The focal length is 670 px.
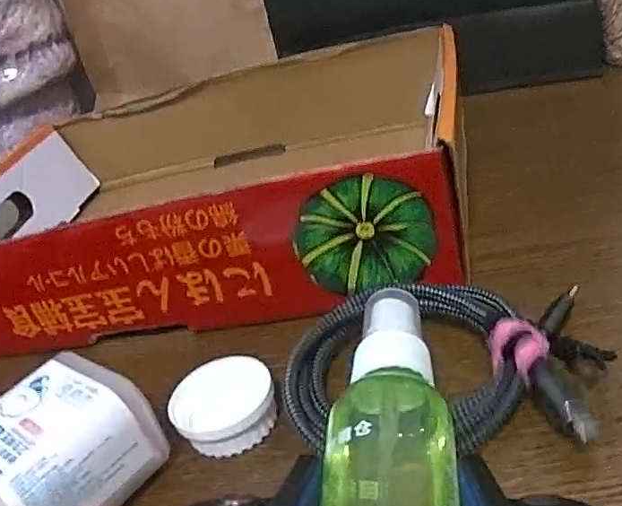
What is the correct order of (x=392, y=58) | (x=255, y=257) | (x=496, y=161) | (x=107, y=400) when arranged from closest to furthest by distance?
1. (x=107, y=400)
2. (x=255, y=257)
3. (x=496, y=161)
4. (x=392, y=58)

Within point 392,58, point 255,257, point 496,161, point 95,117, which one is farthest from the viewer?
point 95,117

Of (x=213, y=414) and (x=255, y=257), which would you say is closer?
(x=213, y=414)

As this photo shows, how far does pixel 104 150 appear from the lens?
53.5cm

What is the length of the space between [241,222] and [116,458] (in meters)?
0.110

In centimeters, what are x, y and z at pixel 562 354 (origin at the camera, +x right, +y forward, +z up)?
(9.1, 22.7, -3.6)

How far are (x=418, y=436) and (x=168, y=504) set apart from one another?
0.136m

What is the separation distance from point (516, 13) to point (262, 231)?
1.065ft

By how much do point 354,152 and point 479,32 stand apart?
148 millimetres

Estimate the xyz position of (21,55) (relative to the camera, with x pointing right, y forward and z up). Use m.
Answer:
(-0.278, 0.574, 0.191)

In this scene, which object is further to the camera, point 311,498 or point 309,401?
point 309,401

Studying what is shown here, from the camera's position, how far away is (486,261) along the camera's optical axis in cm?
30.4

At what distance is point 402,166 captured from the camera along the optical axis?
0.831 feet

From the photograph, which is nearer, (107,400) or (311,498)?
(311,498)

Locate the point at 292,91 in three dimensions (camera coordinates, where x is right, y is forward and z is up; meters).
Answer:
(-0.015, 0.482, 0.119)

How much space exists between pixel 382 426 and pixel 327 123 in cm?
38.4

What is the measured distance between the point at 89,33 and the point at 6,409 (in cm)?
48.7

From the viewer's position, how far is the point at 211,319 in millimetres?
313

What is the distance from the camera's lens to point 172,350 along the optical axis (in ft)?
1.020

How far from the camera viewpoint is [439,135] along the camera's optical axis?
255mm

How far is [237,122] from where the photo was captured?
50.4 cm

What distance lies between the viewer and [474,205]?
0.355m

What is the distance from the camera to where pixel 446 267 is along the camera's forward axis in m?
0.275
